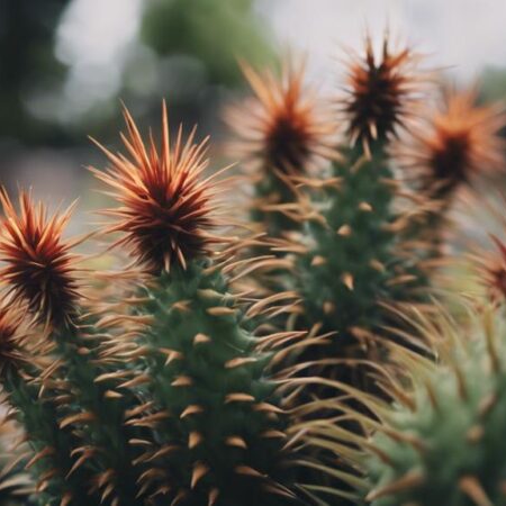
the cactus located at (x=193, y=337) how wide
I'd put it at 2.1 inches.
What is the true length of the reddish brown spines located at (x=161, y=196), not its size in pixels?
I'd say 2.1 inches.
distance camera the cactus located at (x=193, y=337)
I'd say 12.6 inches.
